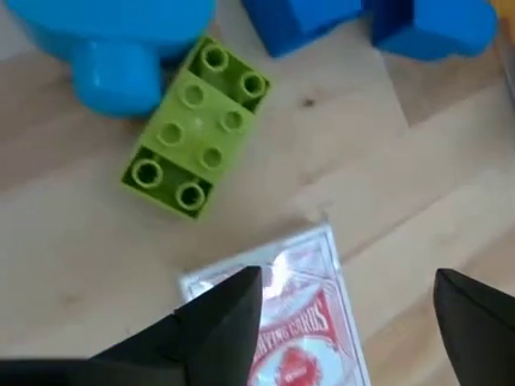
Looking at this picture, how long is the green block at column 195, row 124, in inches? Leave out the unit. 2.4
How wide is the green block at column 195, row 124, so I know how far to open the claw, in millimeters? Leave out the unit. 31
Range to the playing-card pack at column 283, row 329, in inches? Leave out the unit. 7.0
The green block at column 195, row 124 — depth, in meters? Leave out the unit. 0.141
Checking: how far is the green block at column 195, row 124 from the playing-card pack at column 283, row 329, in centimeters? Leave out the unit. 9.7
